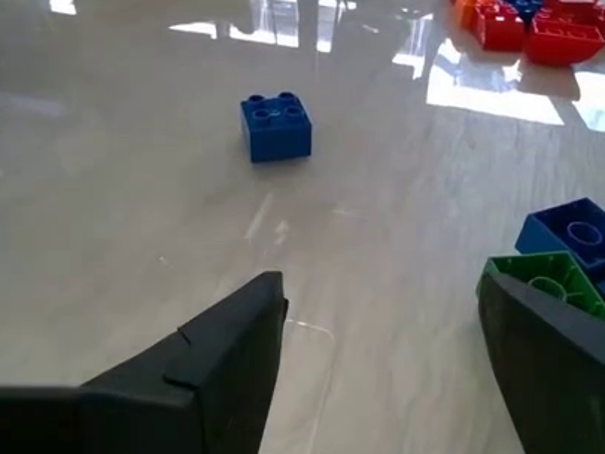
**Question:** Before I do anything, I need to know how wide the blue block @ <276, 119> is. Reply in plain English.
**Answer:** Best guess: 0.034 meters.

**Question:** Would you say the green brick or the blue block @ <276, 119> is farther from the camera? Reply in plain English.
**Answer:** I think the blue block.

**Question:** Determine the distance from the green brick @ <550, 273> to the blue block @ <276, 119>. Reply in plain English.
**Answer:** Around 0.144 meters, point to point.

